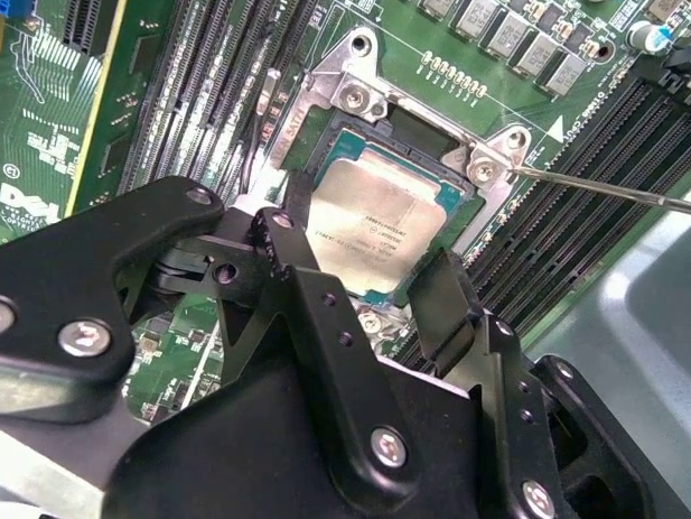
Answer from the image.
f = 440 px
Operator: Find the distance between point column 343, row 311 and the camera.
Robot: ~8.5 centimeters
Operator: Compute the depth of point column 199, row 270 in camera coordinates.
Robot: ~10.3 centimeters
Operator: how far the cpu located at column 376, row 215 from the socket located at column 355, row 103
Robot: ~3.6 centimeters
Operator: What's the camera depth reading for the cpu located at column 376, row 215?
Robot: ~14.5 centimeters
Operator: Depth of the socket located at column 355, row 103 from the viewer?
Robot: ~13.0 centimeters
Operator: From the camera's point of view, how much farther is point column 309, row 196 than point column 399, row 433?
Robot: ~7.0 centimeters
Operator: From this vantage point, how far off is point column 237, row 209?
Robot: ~11.8 centimeters
